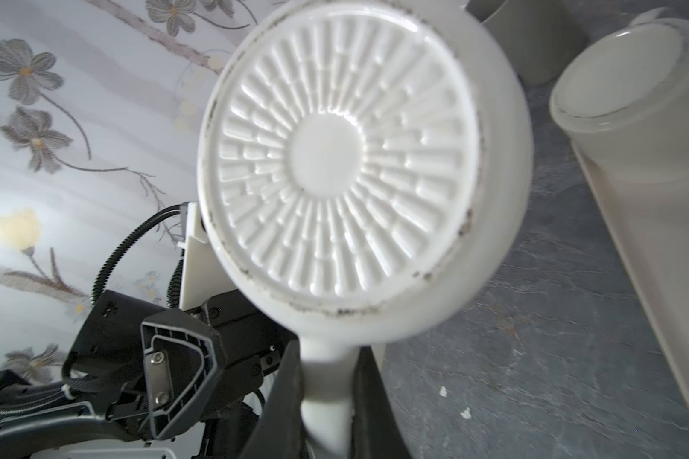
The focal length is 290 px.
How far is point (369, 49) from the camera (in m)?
0.073
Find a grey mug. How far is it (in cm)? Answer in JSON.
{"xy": [516, 4], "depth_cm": 29.8}
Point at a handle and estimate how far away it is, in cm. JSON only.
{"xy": [328, 360], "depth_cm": 7.4}
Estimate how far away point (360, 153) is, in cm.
7.8
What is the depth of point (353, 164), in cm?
7.8
